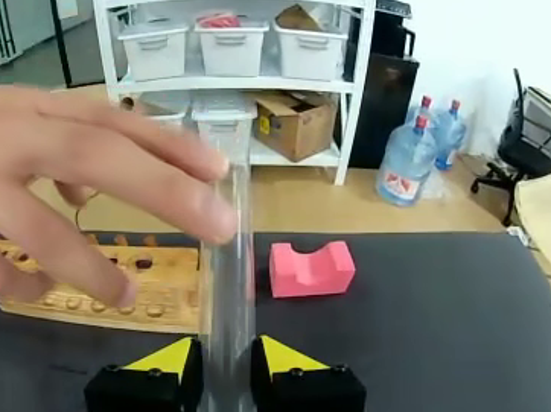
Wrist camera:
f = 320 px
1. Please work out how wide the pink notched block located at (314, 268) is. Answer in mm. Number only.
46
